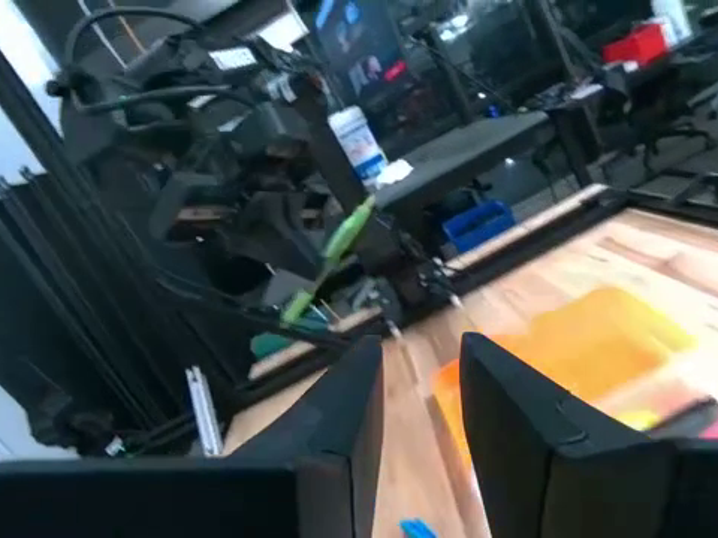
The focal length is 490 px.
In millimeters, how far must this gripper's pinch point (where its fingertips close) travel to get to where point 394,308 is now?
701

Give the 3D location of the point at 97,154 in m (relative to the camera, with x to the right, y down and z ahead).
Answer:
(-0.196, -0.086, 0.367)

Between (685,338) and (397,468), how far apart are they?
0.957ft

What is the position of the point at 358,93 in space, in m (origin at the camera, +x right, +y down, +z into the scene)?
(-0.001, -0.497, 1.368)

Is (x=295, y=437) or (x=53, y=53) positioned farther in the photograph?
(x=53, y=53)

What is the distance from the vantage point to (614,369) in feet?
1.45

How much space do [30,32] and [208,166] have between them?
13.619 feet

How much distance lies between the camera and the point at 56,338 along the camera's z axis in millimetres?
2694

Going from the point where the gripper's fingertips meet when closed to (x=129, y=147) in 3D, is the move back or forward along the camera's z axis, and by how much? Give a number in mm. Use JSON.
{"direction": "forward", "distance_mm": 262}

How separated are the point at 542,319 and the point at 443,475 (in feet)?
0.62

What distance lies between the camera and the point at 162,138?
39.2cm

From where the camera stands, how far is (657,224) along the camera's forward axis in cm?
66.0

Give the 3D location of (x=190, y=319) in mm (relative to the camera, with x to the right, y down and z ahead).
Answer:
(-275, 82, 800)

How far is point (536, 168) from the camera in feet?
12.11

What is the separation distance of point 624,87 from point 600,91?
0.341 feet

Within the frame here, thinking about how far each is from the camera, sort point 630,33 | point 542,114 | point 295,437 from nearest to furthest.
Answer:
1. point 295,437
2. point 542,114
3. point 630,33

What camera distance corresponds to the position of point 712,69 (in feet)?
10.57

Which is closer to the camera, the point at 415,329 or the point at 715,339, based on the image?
the point at 715,339

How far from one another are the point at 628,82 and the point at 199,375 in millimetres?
2387

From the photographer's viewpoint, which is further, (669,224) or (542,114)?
(542,114)

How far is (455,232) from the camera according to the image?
355.3 centimetres

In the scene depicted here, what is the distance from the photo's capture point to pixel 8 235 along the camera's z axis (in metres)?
2.50

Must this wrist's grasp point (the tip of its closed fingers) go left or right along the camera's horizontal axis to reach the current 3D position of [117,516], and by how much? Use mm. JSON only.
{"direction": "left", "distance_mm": 32}

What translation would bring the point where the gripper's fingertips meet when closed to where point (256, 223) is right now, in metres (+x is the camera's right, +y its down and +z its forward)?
(-0.096, -0.055, 0.284)

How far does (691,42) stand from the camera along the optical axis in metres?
2.25

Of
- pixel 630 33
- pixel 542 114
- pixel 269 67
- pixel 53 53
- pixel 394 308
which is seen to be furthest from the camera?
pixel 53 53

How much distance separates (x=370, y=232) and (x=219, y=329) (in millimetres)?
322
